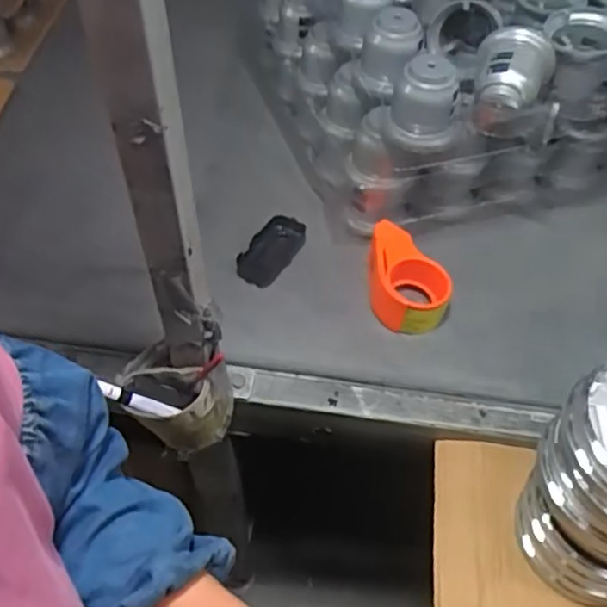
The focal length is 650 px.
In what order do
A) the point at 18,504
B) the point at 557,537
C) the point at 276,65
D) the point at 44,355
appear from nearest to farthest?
1. the point at 18,504
2. the point at 44,355
3. the point at 557,537
4. the point at 276,65

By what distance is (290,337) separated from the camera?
78.5 cm

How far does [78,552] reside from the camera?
1.256 feet

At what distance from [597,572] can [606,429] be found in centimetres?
15.2

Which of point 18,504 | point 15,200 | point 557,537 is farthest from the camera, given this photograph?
point 15,200

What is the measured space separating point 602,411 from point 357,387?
280mm

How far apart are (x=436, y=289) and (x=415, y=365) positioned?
0.314ft

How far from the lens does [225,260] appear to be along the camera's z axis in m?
0.862

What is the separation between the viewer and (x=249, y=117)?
107.8cm

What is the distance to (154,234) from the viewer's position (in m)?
0.535

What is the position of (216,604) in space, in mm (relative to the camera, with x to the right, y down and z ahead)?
(-49, 170, 365)

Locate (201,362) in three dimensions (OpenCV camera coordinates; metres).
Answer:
(-0.106, 0.061, 0.672)

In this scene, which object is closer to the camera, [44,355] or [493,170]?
[44,355]

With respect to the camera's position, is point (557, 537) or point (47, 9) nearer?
point (557, 537)

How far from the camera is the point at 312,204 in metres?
0.927

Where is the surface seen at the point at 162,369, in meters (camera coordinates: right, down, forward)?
(-0.147, 0.069, 0.678)

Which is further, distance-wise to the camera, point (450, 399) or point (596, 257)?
point (596, 257)

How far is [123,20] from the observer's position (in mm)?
387

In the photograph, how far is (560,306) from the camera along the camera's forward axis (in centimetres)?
83.8

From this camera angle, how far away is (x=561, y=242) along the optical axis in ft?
2.962

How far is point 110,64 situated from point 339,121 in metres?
0.511

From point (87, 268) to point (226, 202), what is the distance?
21.1 cm

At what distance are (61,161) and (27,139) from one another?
0.067 metres
